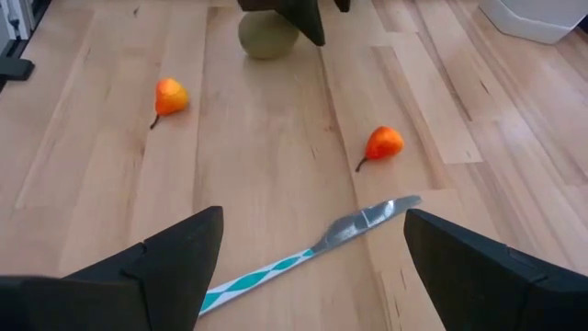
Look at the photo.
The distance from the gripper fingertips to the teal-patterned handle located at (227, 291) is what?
Approximately 128 mm.
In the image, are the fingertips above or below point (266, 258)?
Above.
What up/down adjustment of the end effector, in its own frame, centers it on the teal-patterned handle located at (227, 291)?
Down by 95 mm.
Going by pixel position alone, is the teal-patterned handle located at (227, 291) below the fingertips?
Yes.
